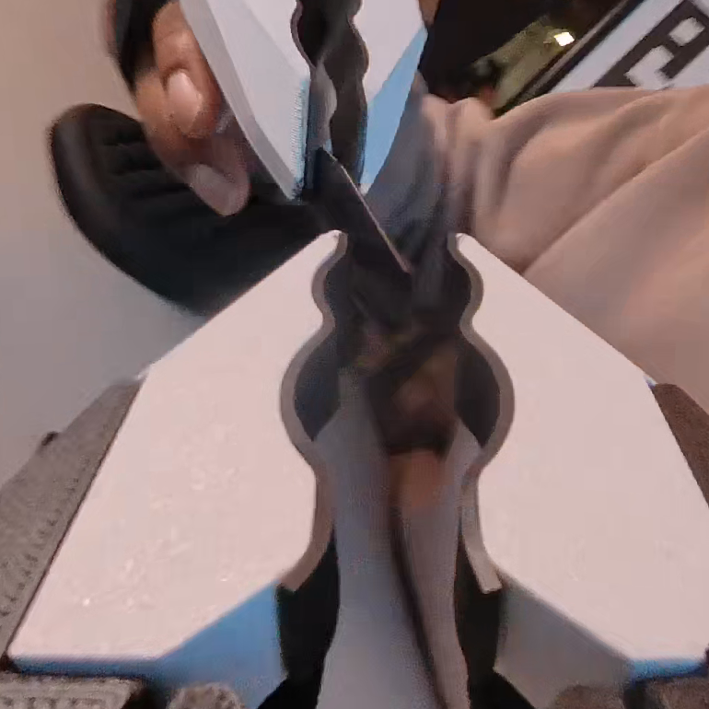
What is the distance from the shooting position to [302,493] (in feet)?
0.27

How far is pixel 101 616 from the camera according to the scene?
0.07 metres

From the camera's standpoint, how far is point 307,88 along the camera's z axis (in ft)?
0.53

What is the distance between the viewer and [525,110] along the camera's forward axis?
447 millimetres

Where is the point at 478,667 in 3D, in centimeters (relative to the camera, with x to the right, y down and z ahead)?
(1.4, 3.3, 8.1)

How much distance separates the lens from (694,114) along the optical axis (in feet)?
1.26

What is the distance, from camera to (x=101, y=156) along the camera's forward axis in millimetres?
328

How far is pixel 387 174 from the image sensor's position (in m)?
0.41

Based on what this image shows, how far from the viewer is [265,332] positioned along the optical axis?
0.343 ft

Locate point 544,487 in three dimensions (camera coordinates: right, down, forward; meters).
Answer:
(0.021, 0.014, 0.080)

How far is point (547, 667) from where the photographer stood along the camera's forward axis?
0.230 ft

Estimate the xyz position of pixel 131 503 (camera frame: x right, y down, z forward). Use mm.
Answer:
(-23, 15, 81)
